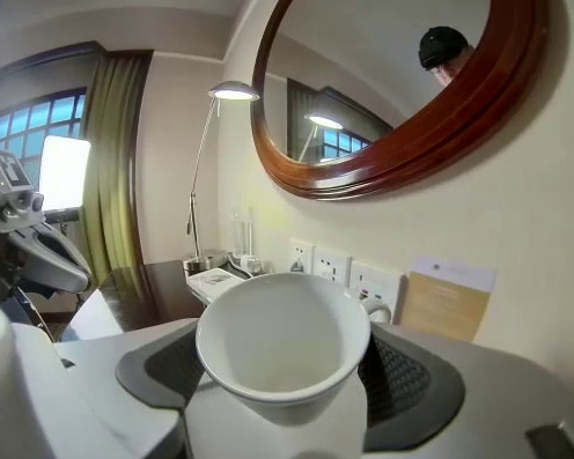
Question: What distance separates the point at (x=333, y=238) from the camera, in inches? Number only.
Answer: 12.6

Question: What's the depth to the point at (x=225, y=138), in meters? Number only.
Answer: 1.024

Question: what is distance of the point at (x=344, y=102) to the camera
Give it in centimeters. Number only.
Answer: 25.5

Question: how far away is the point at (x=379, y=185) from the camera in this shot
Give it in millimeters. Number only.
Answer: 214

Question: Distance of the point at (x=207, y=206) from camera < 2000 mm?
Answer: Yep

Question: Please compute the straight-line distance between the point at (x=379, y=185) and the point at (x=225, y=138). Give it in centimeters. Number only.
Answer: 110.4

